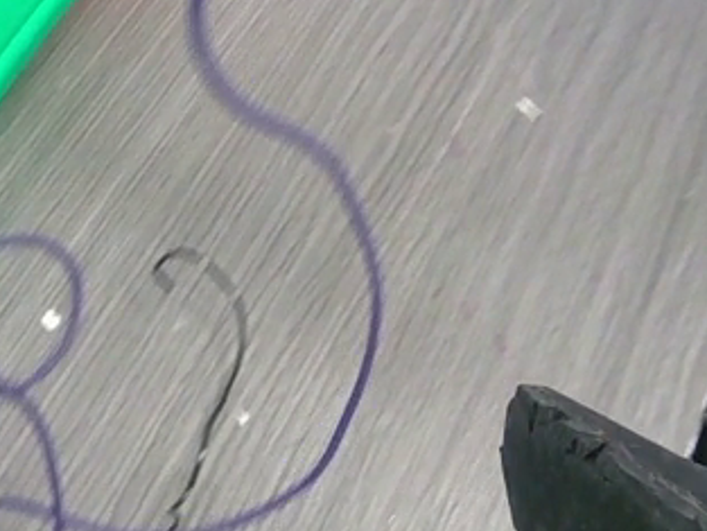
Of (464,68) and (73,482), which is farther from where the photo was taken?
(464,68)

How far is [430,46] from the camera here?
360 mm

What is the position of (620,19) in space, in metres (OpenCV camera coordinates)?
(0.101, -0.095, 0.393)

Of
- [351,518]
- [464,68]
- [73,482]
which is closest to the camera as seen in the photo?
[73,482]

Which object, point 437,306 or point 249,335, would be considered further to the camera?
point 437,306

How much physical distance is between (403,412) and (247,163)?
0.307 feet

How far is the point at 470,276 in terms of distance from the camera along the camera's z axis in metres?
0.324

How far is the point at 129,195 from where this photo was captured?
299 millimetres

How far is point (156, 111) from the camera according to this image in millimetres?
315

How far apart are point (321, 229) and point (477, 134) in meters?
0.072

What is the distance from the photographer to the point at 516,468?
0.145 meters

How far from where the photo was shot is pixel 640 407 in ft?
1.059

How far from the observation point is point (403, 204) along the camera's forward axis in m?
0.328

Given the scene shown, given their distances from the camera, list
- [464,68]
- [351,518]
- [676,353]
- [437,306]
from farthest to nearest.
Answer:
1. [464,68]
2. [676,353]
3. [437,306]
4. [351,518]

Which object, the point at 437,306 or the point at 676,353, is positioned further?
the point at 676,353

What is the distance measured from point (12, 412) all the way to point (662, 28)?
0.939ft

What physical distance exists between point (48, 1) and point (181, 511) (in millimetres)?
153

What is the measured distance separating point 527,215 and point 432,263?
42mm

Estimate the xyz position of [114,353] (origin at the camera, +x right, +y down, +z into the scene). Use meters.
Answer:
(-0.070, 0.026, 0.277)

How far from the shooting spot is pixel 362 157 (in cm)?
33.1

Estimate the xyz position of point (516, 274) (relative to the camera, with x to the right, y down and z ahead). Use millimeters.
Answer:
(52, 3, 330)

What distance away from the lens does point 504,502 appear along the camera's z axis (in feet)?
0.967

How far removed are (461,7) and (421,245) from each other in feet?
0.338
